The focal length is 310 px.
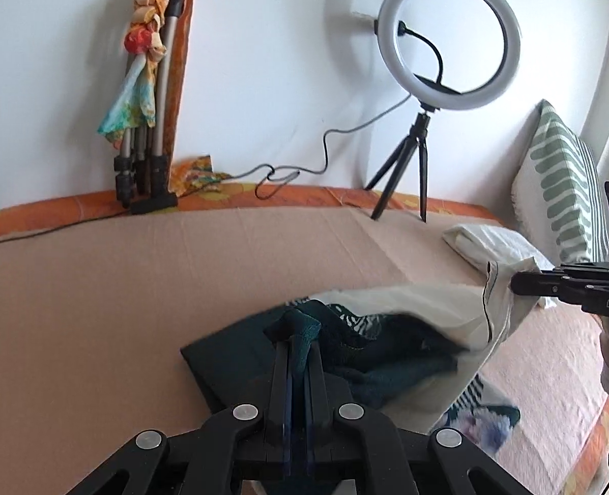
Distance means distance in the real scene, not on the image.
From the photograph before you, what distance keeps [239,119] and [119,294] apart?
316 millimetres

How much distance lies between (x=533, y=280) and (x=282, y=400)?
0.745 ft

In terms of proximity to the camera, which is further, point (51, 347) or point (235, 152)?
point (235, 152)

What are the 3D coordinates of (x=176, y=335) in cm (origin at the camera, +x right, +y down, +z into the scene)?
(-11.0, 7.5, 24.7)

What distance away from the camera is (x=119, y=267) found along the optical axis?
0.295 metres

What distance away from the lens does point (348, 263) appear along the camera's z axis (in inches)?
15.36

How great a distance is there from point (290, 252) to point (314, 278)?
5.1 cm

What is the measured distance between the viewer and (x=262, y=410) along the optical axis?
0.075 metres

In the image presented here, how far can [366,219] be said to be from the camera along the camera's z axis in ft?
1.680

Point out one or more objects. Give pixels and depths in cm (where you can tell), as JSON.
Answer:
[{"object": "patterned garment", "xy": [405, 339]}, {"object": "peach mattress", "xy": [74, 313], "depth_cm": 23.1}]

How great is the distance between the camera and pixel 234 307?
0.957 feet

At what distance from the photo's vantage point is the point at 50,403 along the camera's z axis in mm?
156

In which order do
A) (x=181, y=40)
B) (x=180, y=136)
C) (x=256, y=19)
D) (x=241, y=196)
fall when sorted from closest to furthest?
(x=181, y=40) → (x=256, y=19) → (x=180, y=136) → (x=241, y=196)

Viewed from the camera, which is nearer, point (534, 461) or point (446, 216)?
point (534, 461)

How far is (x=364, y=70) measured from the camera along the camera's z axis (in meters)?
0.472

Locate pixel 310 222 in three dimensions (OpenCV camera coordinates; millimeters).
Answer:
(9, -36, 453)

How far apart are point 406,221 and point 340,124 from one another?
0.687 ft

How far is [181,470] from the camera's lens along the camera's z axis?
5.7 cm
